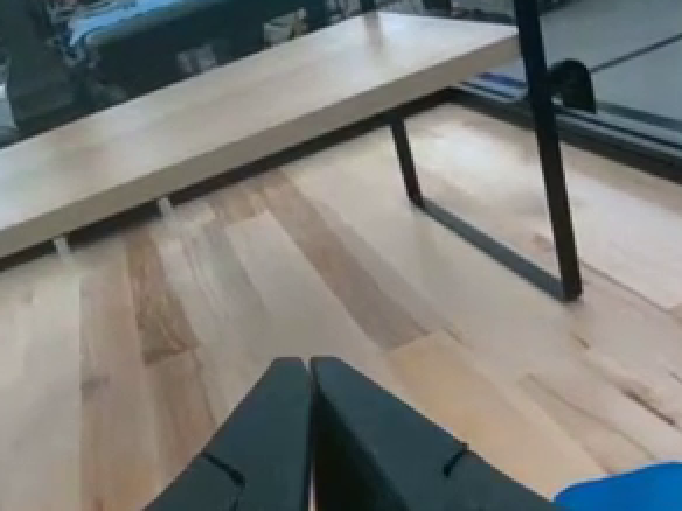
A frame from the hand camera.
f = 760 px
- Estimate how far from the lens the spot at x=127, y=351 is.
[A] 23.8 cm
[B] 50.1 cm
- B
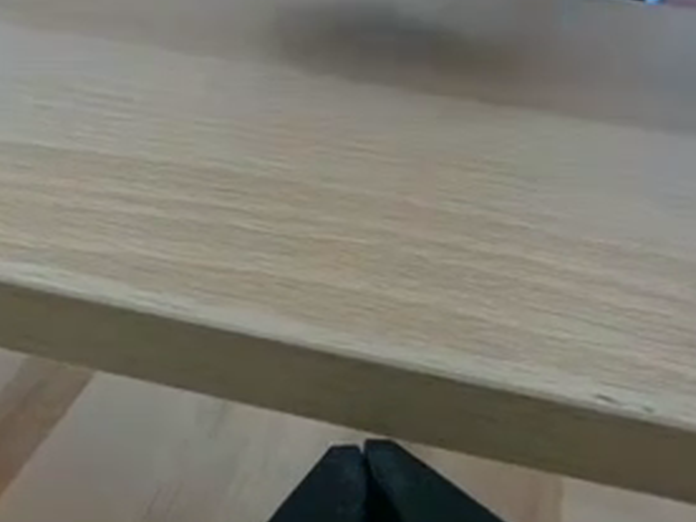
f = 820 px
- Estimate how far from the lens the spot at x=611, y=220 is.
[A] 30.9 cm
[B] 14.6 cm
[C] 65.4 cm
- B
